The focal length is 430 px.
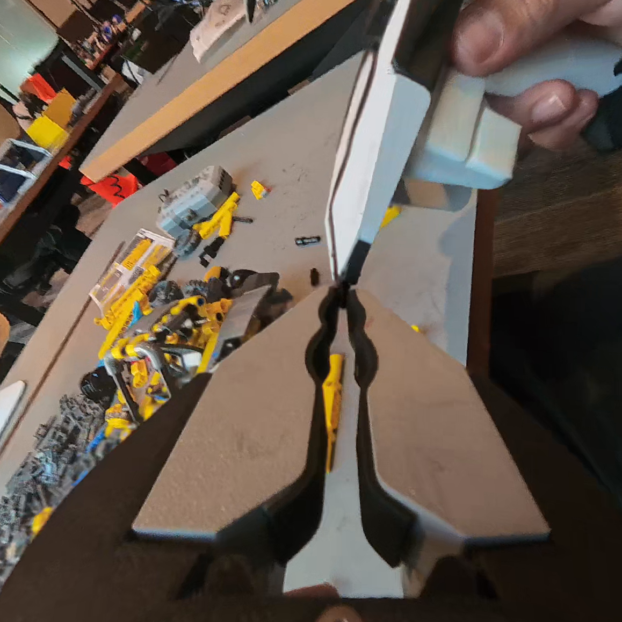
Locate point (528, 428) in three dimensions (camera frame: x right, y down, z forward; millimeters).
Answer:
(41, 23, 78)

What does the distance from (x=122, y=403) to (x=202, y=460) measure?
383 millimetres

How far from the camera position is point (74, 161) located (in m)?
2.079

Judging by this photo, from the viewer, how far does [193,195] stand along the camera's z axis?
52.5cm

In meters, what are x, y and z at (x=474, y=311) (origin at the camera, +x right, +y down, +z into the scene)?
(0.091, 0.002, 0.234)

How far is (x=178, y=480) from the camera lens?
2.85 inches

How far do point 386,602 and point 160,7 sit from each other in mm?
1236

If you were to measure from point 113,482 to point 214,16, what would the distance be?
76.3 cm

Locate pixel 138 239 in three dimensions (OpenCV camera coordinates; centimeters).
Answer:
(-25.6, -10.2, 68.1)

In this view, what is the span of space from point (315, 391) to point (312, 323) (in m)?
0.023

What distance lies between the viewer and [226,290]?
1.014 ft

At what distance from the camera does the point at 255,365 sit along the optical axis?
0.324 ft

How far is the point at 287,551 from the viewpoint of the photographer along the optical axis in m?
0.072

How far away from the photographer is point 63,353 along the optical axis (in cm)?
61.4

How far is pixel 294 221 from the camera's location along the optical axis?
0.413 metres

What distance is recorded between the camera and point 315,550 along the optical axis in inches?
8.26

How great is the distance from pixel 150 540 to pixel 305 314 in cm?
6.6
